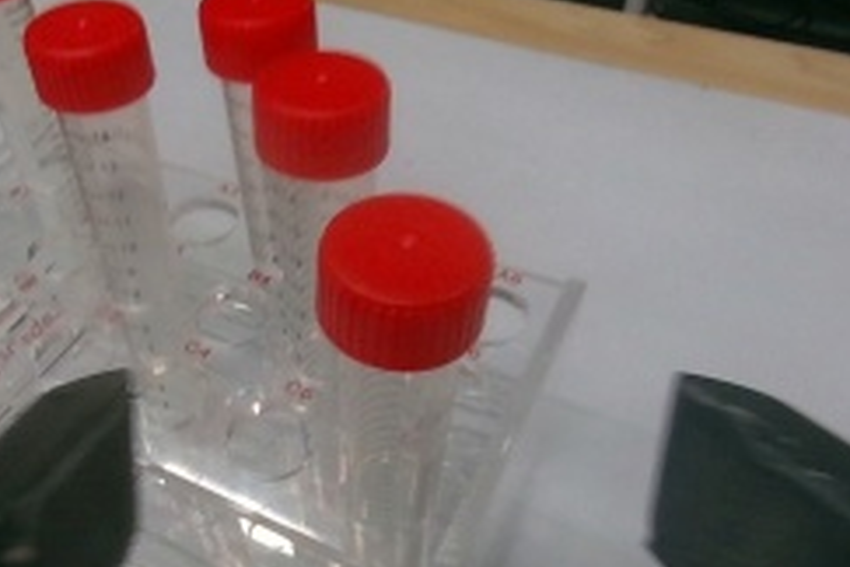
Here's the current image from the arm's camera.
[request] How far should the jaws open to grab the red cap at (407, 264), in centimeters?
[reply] 1.9 centimeters.
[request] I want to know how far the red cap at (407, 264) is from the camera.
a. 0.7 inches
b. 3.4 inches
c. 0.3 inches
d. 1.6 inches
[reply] b.
